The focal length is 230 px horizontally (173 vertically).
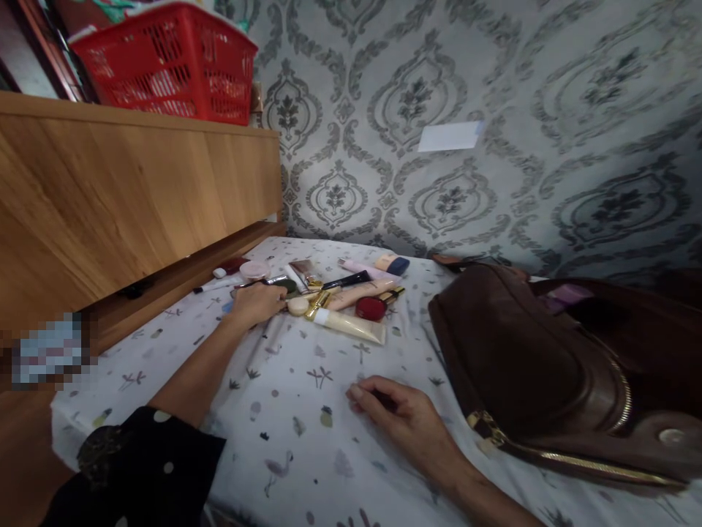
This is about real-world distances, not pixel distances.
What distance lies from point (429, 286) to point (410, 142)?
0.536m

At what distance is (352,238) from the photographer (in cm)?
92.9

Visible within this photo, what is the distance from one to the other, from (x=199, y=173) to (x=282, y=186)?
429 millimetres

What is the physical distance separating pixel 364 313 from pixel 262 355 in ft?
0.685

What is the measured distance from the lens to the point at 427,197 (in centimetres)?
82.4

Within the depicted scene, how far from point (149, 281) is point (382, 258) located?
55.0 centimetres

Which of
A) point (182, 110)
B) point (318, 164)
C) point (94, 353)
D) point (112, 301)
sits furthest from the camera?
point (318, 164)

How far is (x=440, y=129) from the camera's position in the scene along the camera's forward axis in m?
0.705

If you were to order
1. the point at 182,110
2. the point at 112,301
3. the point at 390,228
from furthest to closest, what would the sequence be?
the point at 390,228
the point at 182,110
the point at 112,301

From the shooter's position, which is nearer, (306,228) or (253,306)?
(253,306)

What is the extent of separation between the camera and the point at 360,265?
2.005ft

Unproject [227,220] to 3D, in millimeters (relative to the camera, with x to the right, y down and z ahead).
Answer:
(-324, -152, 550)

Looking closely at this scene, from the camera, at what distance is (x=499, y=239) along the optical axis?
908mm

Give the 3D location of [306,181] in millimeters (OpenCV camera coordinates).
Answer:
(-160, -385, 808)

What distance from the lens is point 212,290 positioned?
1.564ft

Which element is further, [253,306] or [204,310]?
[204,310]

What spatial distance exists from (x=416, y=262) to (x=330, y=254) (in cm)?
23.8

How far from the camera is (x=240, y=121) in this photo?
53.5 cm

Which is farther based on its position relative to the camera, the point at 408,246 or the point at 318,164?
the point at 408,246

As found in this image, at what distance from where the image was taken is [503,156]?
2.442 ft

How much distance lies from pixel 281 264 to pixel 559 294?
513 millimetres

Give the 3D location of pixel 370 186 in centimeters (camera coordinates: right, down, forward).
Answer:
(5.6, -33.5, 80.8)

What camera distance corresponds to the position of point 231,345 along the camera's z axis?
0.280 meters
